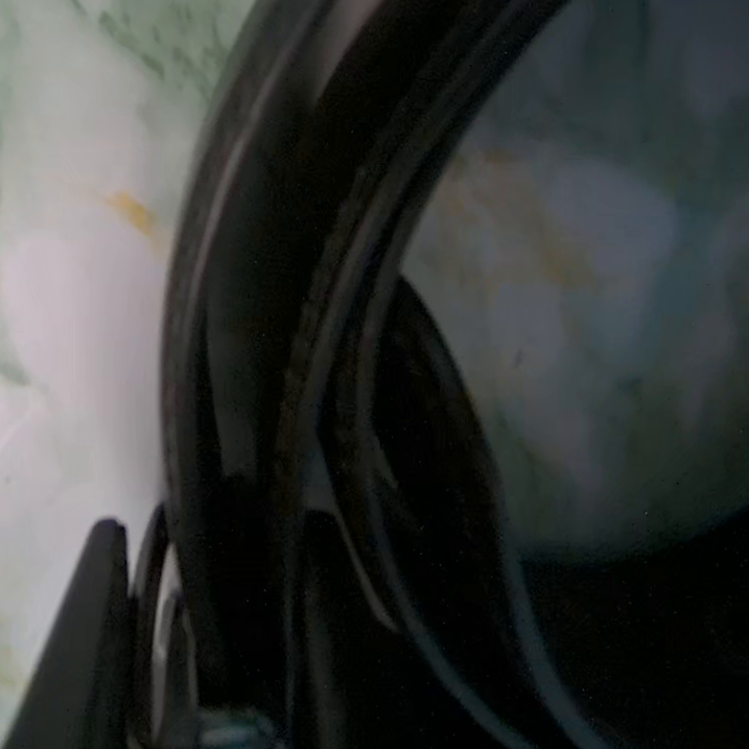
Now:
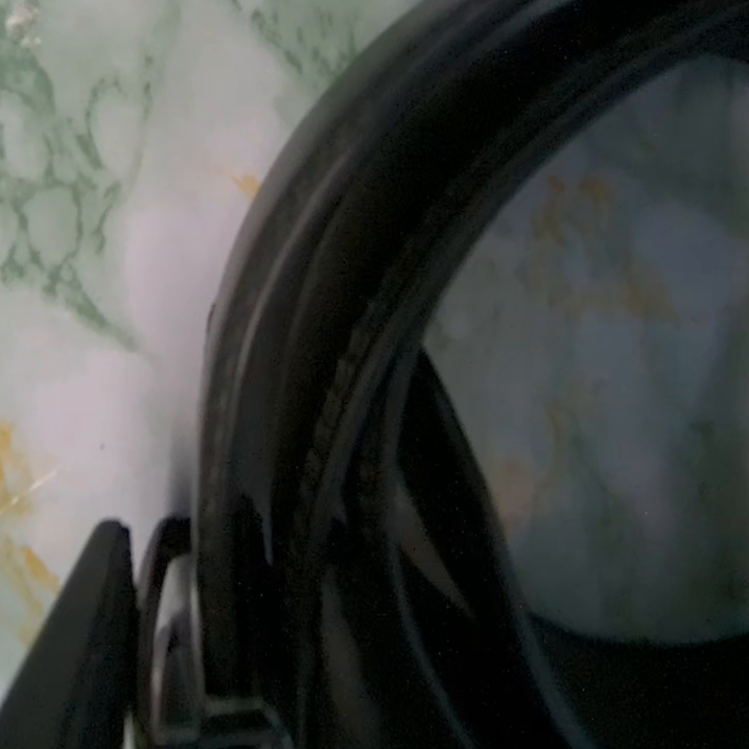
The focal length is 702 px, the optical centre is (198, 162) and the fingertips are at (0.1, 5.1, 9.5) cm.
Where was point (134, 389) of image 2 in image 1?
[30, 422]
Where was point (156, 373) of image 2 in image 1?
[51, 403]
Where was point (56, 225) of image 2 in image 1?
out of view
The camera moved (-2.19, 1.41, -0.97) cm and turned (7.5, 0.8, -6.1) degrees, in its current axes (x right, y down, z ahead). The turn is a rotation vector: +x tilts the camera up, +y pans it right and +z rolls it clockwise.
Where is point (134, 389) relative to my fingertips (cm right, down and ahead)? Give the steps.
Match in image 1: (30, 422)
Lens distortion: small
Corrected for the turn = (30, 422) rotated by (-7.5, -0.8, 6.1) degrees = (-24, 512)
Parallax in x = -24 − 134 = -158 px
Pixels from centre = -24 − 198 = -222 px
Depth = (focal length × move right − pixels from centre × move ahead) / parallax = (702 × (-2.19) − (-222) × (-0.97)) / (-158) = (-1537.38 − 215.34) / (-158) = -1752.72 / (-158) = 11.1 cm
Right of the camera ≈ -1.0 cm
Down from the camera ≈ 3.4 cm
From the fingertips = (right, down, depth) − fingertips = (-1.0, 3.4, 11.1) − (0.1, 5.1, 9.5) = (-1.1, -1.7, 1.6) cm
Would closing now pinch that exact spot? no
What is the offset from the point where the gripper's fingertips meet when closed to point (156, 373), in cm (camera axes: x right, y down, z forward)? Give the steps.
Match in image 1: (51, 403)
Lens distortion: small
Corrected for the turn = (51, 403) rotated by (-7.5, -0.8, 6.1) degrees = (1, 493)
Parallax in x = 1 − 156 = -155 px
Pixels from centre = 1 − 198 = -197 px
Depth = (focal length × move right − pixels from centre × move ahead) / parallax = (702 × (-2.19) − (-197) × (-0.97)) / (-155) = (-1537.38 − 191.09) / (-155) = -1728.47 / (-155) = 11.2 cm
Right of the camera ≈ -0.7 cm
Down from the camera ≈ 3.2 cm
From the fingertips = (right, down, depth) − fingertips = (-0.7, 3.2, 11.2) − (0.1, 5.1, 9.5) = (-0.8, -1.9, 1.7) cm
Would closing now pinch that exact spot? no
